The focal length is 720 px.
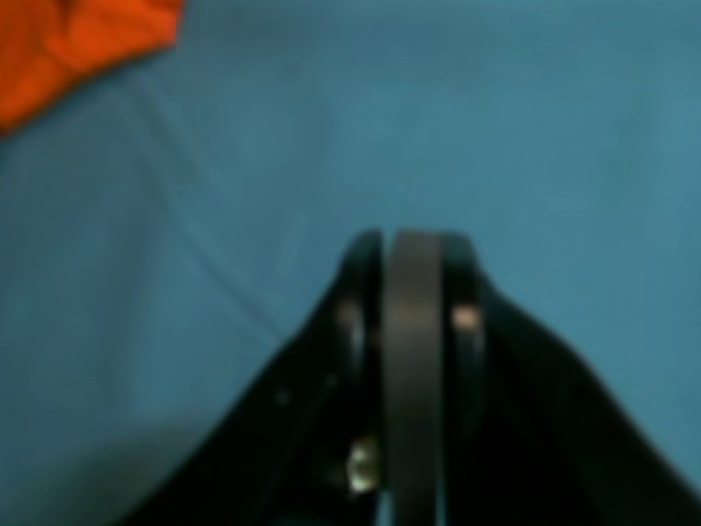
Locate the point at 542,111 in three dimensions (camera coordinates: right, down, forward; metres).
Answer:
(0.065, -0.051, 0.240)

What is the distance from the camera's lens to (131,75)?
27.8 centimetres

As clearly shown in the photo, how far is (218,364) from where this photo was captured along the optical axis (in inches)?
9.77

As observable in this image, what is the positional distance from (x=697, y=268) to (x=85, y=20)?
225 millimetres

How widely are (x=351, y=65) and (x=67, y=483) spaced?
0.175 meters

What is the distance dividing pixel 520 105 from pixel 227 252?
112 mm

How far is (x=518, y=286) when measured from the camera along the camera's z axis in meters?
0.229

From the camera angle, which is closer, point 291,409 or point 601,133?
point 291,409

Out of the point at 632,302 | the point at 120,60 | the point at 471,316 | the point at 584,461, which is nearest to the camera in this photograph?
the point at 584,461

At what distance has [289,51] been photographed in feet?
0.873

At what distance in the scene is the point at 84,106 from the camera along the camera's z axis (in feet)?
0.920

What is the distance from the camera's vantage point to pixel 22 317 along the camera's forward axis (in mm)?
270

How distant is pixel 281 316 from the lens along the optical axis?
24.6cm

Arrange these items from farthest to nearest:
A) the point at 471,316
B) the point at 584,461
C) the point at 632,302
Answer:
1. the point at 632,302
2. the point at 471,316
3. the point at 584,461

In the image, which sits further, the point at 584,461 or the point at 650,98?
the point at 650,98

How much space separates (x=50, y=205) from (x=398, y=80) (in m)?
0.134

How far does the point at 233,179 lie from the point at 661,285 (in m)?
0.150

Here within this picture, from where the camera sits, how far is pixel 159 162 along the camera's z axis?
0.884 feet

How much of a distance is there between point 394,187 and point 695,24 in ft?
0.374

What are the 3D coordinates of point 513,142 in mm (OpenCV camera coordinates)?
(55, -40, 240)

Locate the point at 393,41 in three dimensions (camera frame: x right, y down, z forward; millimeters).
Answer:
(16, -77, 258)

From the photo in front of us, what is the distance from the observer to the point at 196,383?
9.79 inches

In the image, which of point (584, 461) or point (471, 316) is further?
point (471, 316)
